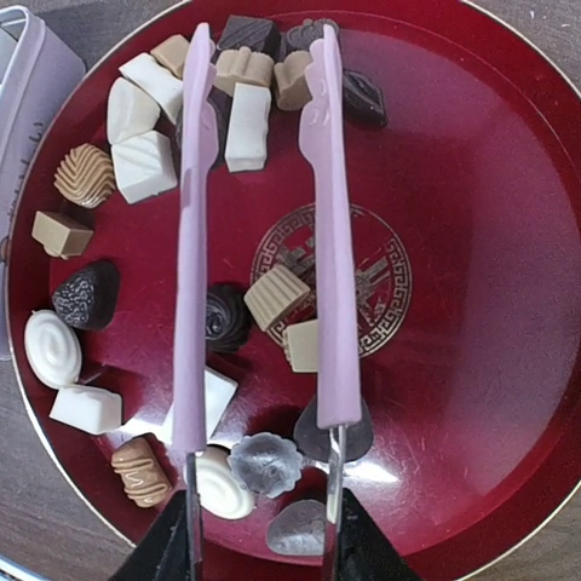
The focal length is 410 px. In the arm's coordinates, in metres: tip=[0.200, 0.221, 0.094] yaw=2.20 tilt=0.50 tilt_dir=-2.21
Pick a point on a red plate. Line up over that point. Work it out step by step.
Red plate: at (490, 193)
Going straight down, the gripper lands at: (289, 434)
Gap right in the picture ≈ 0.094 m
Gap up in the picture ≈ 0.101 m
Picture right, in the arm's axes = (cos(yaw), sin(yaw)) = (cos(2.20), sin(2.20)) = (-0.589, 0.808)
Picture up, in the arm's axes = (-sin(yaw), cos(yaw)) = (-0.808, -0.589)
Move = gap right × picture right + gap up × picture up = 0.094 × (-0.589, 0.808) + 0.101 × (-0.808, -0.589) = (-0.137, 0.016) m
Target = tip + move = (0.200, 0.221) + (-0.137, 0.016) = (0.063, 0.237) m
Distance to move = √((-0.137)² + 0.016²) = 0.138 m
Lined up before the move (within 0.02 m)? 0.138 ≥ 0.02, so no
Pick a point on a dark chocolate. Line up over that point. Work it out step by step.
Dark chocolate: at (362, 97)
Going straight down, the gripper lands at: (289, 434)
Gap right in the picture ≈ 0.036 m
Gap up in the picture ≈ 0.141 m
Picture right, in the arm's axes = (cos(yaw), sin(yaw)) = (cos(2.20), sin(2.20)) = (-0.589, 0.808)
Picture up, in the arm's axes = (-sin(yaw), cos(yaw)) = (-0.808, -0.589)
Move = gap right × picture right + gap up × picture up = 0.036 × (-0.589, 0.808) + 0.141 × (-0.808, -0.589) = (-0.135, -0.054) m
Target = tip + move = (0.200, 0.221) + (-0.135, -0.054) = (0.065, 0.167) m
Distance to move = √((-0.135)² + (-0.054)²) = 0.145 m
Lined up before the move (within 0.02 m)? 0.145 ≥ 0.02, so no
